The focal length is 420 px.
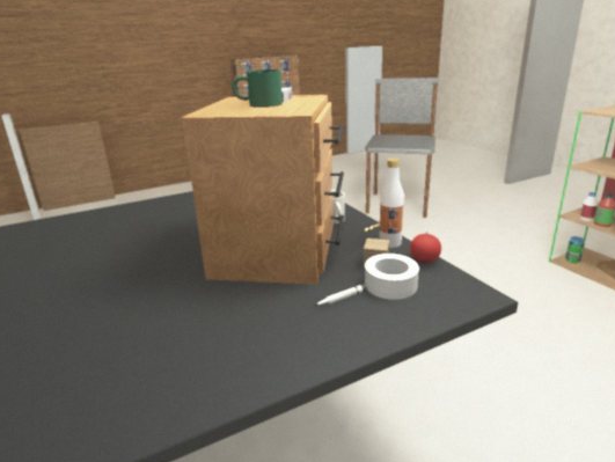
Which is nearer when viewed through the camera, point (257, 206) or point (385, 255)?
point (257, 206)

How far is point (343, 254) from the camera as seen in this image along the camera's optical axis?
3.623ft

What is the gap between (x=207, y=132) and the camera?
2.820ft

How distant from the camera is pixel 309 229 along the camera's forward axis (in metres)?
0.920

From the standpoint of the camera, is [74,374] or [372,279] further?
[372,279]

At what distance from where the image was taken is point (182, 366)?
2.459 ft

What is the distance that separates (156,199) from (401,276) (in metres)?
1.000

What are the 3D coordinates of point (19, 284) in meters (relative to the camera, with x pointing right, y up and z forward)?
(-0.696, -0.128, 1.024)

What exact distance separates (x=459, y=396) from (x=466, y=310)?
725mm

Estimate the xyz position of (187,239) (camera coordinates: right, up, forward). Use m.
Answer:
(-0.347, -0.023, 1.222)

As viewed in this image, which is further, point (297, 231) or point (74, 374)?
point (297, 231)

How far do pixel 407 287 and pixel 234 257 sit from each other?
0.390 metres

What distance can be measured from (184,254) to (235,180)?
1.128ft

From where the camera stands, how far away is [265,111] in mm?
887

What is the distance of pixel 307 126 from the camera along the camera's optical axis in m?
0.826

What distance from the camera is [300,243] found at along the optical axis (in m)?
0.938

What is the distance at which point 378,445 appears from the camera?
129.1cm
